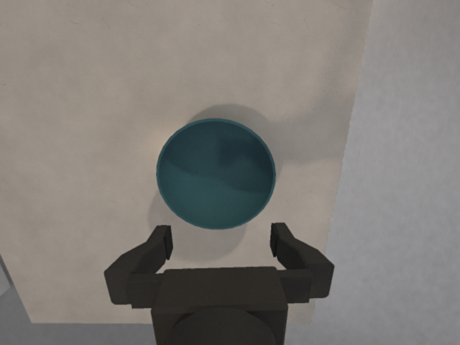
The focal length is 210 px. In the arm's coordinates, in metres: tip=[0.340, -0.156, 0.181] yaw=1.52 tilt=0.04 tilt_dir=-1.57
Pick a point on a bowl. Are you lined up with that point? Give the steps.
Bowl: at (215, 174)
Where the gripper would land: (225, 178)
Offset right in the image ≈ -0.012 m
Offset up in the image ≈ 0.006 m
Image right, in the arm's axes = (cos(yaw), sin(yaw)) = (cos(1.52), sin(1.52)) = (0.051, 0.999)
Image up, in the arm's axes = (-sin(yaw), cos(yaw)) = (-0.999, 0.051)
Move = offset right × image right + offset up × image up = -0.012 × (0.051, 0.999) + 0.006 × (-0.999, 0.051) = (-0.007, -0.012) m
New position = tip + move = (0.340, -0.156) + (-0.007, -0.012) = (0.333, -0.168) m
Length of the move = √((-0.007)² + (-0.012)²) = 0.014 m
Lined up (within 0.02 m)? 0.014 < 0.02, so yes
